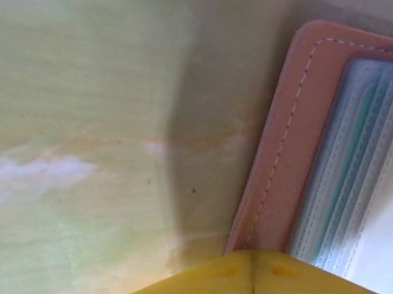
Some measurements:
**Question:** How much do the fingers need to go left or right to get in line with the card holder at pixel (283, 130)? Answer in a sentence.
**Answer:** The side offset from the fingertips to the card holder at pixel (283, 130) works out to 0.6 centimeters to the right.

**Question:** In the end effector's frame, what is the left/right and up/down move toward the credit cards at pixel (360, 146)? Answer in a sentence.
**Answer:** You point straight at the credit cards at pixel (360, 146) after moving 2.3 centimeters to the right and 2.5 centimeters up.

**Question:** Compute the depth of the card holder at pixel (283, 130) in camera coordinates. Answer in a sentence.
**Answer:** The image puts the card holder at pixel (283, 130) at a depth of 8.1 centimeters.

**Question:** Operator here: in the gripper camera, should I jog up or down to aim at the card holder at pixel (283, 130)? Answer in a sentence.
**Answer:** Going by the hand-eye camera, the hand must shift toward the card holder at pixel (283, 130) up.

